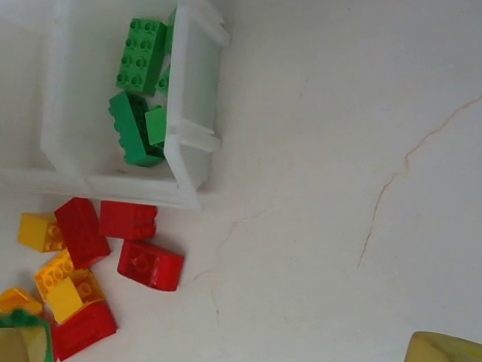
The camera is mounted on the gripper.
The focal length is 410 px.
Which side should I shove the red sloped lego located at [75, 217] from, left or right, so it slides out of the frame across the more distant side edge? Left
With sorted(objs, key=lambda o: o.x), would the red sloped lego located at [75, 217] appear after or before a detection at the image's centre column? Before
